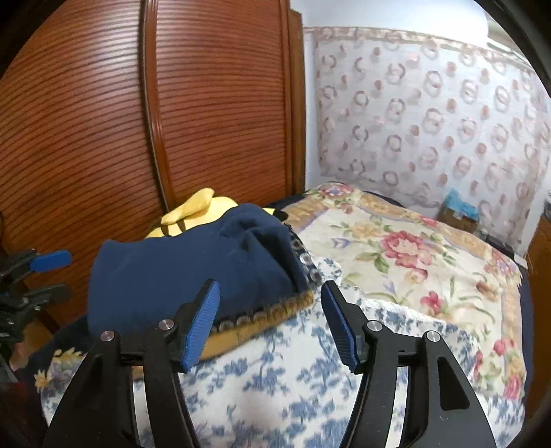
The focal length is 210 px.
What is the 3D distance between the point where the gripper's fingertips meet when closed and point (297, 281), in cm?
8.4

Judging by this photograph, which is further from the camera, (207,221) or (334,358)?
(207,221)

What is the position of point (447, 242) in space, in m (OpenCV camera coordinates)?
(0.889, 0.071, 0.782)

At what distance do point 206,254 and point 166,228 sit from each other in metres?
0.481

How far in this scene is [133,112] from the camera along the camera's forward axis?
1.689 feet

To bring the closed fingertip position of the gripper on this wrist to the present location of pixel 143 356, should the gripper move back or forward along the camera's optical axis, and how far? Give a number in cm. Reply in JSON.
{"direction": "back", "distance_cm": 7.5}

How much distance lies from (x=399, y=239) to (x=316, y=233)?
0.408m

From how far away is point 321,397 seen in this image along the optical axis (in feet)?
0.584

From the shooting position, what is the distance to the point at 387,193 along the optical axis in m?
1.682

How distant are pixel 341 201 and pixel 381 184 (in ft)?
2.906

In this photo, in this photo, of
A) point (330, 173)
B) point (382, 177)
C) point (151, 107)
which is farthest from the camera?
point (330, 173)

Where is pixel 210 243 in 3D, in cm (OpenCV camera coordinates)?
(-7.0, 1.8, 24.3)

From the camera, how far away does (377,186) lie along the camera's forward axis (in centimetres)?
172.3

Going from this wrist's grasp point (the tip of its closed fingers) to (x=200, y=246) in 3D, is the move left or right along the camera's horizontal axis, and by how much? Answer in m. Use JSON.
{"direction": "left", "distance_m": 0.084}

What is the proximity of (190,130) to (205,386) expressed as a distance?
2.469 feet

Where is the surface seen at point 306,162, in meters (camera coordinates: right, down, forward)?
(0.391, -0.706, 2.172)

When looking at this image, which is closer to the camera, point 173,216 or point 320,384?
point 320,384

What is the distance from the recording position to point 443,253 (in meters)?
0.731

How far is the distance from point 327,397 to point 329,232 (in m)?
0.763

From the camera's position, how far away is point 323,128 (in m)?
1.847

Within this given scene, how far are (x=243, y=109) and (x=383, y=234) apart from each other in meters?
0.842

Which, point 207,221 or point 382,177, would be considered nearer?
point 207,221

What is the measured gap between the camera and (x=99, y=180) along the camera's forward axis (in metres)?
0.515

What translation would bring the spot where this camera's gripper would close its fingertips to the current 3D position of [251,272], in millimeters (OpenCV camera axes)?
(-19, 7, 75)

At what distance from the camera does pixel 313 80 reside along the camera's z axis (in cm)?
164.2

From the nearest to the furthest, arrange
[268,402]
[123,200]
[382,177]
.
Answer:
[268,402]
[123,200]
[382,177]

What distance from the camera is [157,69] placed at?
472mm
